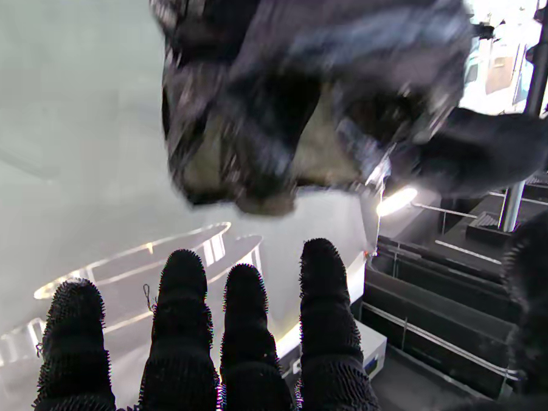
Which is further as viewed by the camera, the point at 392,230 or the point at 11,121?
the point at 392,230

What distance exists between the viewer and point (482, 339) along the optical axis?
2502 millimetres

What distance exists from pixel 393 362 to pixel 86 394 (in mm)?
3199

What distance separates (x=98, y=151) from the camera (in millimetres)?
508

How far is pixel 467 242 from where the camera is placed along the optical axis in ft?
13.06

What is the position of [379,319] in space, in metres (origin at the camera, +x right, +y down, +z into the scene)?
(0.934, 1.024, 3.053)

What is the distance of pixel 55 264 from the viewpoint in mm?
484

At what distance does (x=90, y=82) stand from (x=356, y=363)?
54.5 centimetres

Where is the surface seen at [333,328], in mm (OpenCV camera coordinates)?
(18, 37, 103)

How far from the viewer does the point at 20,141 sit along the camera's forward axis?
0.42 m

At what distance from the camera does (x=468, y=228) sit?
420.3 centimetres

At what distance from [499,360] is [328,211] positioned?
7.185 feet

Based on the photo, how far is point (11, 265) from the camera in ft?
1.45

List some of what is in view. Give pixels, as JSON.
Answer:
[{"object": "bag", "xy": [292, 94]}]

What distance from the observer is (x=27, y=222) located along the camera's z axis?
1.465ft

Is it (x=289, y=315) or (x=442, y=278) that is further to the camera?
(x=442, y=278)

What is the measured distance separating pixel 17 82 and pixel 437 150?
1.649 ft

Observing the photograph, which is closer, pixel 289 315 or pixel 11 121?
pixel 11 121
